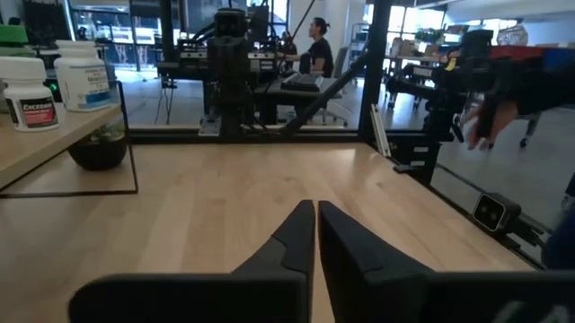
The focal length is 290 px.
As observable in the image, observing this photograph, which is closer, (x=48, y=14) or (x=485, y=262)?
(x=485, y=262)

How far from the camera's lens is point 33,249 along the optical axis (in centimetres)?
33.5

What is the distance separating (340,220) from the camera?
0.087m

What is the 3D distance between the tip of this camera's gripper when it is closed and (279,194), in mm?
392

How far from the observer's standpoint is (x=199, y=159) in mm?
622

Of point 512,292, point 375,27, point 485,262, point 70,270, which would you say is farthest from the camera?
point 375,27

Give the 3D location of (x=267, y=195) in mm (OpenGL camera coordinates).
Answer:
(-38, -52, -493)

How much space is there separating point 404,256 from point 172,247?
0.346m

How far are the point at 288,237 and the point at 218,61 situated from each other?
0.500 m

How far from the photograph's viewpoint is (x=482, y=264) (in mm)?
353

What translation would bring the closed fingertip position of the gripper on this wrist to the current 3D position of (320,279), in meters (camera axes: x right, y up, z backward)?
(0.023, -0.106, -0.206)

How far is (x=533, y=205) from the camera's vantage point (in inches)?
86.93

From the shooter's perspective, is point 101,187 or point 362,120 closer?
point 101,187

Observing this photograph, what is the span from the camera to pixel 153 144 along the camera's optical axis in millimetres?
691

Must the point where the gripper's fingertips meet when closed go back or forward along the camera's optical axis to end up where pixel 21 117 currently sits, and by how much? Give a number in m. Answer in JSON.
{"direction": "forward", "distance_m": 0.161}

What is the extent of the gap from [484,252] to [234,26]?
21.65 inches

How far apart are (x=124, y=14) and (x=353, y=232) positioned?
4.730 metres

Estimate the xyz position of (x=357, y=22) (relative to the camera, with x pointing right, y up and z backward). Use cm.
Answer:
(94.2, 198.7, -406.3)

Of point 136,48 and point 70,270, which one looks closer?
point 70,270

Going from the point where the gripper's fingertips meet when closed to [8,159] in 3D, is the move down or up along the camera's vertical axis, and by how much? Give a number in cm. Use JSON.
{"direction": "up", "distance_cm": 2.3}

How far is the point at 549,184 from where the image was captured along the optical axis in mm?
2594

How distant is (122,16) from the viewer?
3.772 meters

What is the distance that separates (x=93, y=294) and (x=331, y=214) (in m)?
0.067

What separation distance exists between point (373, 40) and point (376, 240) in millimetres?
743

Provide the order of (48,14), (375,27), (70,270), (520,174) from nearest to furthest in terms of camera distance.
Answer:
1. (70,270)
2. (375,27)
3. (520,174)
4. (48,14)

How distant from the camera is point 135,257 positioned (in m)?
0.335

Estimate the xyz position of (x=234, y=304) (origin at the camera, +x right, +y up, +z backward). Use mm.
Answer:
(-7, -17, -36)
